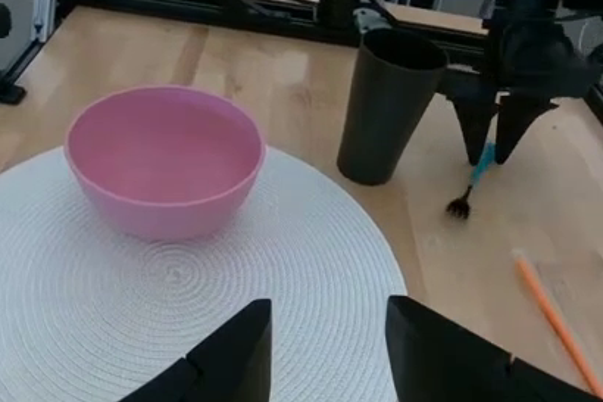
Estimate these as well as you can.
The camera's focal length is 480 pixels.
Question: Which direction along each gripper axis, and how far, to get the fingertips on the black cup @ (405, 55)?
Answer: 103 mm to the right, 56 mm up, 367 mm forward

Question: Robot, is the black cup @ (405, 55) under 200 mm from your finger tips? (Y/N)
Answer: N

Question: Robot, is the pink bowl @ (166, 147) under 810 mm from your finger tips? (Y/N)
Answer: Y

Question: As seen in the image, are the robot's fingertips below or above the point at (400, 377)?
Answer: above

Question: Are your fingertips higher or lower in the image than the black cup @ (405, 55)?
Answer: lower

